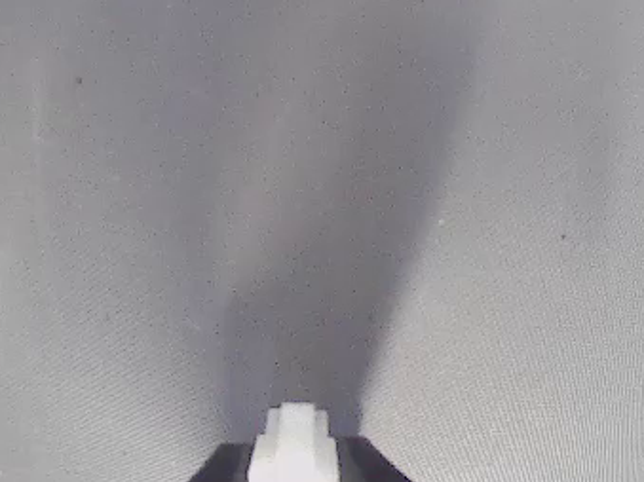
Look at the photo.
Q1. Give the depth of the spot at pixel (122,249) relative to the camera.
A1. That's 3.2 inches.

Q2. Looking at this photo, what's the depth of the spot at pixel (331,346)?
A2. About 3.3 inches.

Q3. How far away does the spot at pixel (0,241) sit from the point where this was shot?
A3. That's 3.2 inches.

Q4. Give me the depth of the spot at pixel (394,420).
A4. Looks like 3.4 inches.

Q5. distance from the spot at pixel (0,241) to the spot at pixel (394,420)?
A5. The distance is about 3.1 inches.

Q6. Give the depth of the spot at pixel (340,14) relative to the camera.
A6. 3.1 inches from the camera.

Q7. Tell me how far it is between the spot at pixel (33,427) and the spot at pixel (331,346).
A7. Around 2.7 inches, point to point.

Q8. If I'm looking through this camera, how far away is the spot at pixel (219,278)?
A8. 3.3 inches from the camera.

